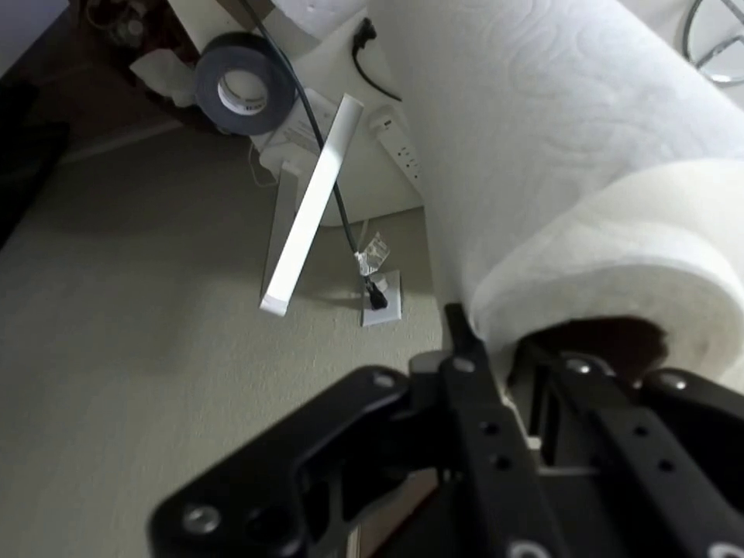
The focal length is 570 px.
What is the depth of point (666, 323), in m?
0.132
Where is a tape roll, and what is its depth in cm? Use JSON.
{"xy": [239, 51], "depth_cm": 84.0}
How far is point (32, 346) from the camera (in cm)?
124.7
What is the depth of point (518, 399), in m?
0.149
